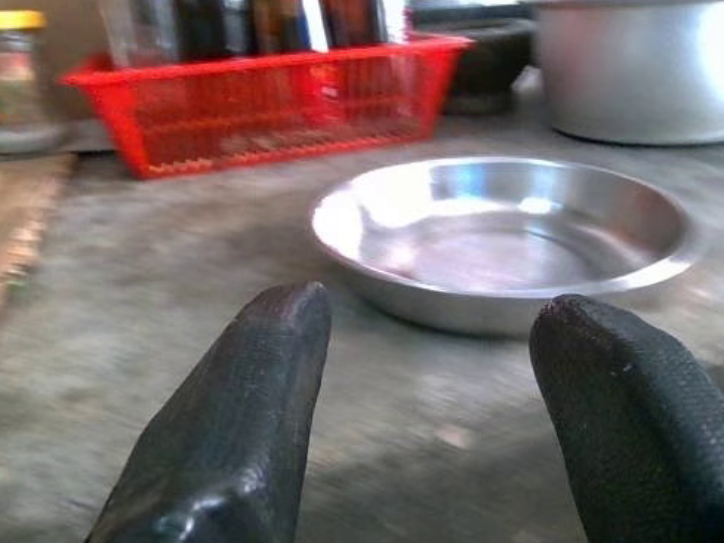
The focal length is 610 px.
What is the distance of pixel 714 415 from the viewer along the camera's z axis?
6.2 cm

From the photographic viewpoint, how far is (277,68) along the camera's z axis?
43.1 centimetres

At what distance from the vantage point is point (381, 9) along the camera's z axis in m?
0.465

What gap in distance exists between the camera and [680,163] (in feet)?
1.340

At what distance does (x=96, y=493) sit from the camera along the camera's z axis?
0.170 m

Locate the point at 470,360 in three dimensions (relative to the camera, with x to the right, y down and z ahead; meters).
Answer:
(0.039, 0.032, 0.214)

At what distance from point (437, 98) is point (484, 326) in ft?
1.036

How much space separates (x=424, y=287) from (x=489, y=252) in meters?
0.095

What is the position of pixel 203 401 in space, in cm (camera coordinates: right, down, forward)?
(-1.7, 1.4, 6.6)

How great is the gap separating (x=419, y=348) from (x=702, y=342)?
10.3 centimetres

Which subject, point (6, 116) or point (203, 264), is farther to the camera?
point (6, 116)

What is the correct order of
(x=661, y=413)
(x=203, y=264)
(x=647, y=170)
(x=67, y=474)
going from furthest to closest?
(x=647, y=170) > (x=203, y=264) > (x=67, y=474) > (x=661, y=413)

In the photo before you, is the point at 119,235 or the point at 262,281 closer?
the point at 262,281

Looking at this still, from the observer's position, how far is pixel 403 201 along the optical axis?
32.2 centimetres

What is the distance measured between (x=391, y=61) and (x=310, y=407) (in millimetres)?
412

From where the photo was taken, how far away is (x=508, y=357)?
0.214 meters

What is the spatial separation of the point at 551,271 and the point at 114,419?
7.38 inches

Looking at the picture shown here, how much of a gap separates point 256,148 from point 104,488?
1.095 feet

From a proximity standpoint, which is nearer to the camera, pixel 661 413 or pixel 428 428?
pixel 661 413

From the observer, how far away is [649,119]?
43.3 centimetres

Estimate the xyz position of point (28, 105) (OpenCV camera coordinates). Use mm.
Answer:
(-280, -140, 513)

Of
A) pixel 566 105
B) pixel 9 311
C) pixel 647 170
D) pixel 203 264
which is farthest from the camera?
pixel 566 105

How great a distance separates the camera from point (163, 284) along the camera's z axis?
0.290m
